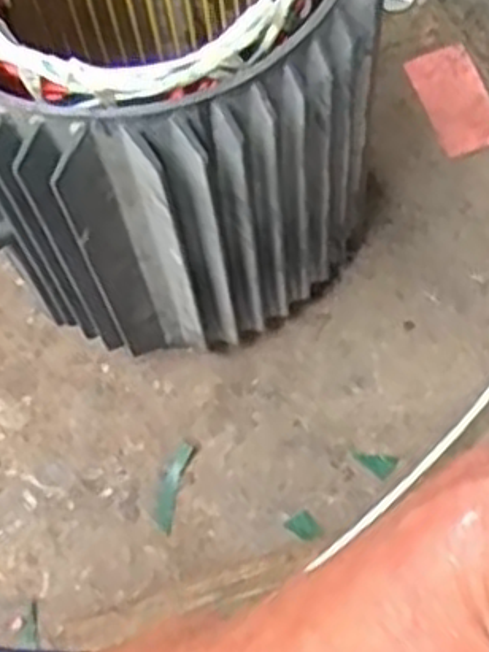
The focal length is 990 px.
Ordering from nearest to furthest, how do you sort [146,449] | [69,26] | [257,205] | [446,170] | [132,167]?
[132,167] → [257,205] → [69,26] → [146,449] → [446,170]

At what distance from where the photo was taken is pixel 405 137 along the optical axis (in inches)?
28.76

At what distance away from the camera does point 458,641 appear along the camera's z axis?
19.0 cm

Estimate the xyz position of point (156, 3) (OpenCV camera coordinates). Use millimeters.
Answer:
(-55, -202, 615)

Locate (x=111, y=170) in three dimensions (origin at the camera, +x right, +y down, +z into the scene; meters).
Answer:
(-0.062, -0.073, 0.461)

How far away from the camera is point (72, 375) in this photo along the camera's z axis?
0.668 meters

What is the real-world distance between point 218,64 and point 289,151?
6.7 cm

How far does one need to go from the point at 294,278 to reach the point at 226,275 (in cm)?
7.1

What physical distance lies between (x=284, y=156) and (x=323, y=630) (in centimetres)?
32.0

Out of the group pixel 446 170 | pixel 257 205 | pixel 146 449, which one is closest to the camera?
pixel 257 205

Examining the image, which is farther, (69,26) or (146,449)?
(146,449)

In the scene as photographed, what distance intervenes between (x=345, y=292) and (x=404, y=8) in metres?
0.255

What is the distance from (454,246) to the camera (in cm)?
68.9

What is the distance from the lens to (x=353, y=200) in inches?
24.22

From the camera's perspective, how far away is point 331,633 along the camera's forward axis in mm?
201

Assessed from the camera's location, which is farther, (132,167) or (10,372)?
(10,372)

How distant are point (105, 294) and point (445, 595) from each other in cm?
39.4

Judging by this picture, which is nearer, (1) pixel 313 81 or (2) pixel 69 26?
(1) pixel 313 81

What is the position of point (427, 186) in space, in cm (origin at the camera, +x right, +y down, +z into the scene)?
(13.2, -10.1, 70.9)

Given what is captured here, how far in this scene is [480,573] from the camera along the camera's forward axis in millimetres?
188

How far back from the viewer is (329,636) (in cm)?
20.1

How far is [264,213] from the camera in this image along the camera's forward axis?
0.522 meters

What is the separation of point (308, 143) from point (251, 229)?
0.200ft
